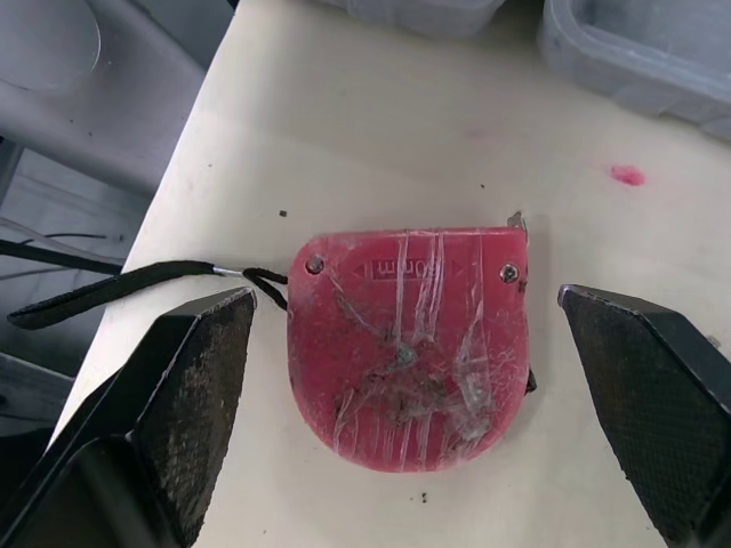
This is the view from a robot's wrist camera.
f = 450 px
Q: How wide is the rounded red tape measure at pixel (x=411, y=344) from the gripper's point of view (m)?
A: 0.052 m
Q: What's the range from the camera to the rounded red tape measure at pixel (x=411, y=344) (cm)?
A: 9.5 cm
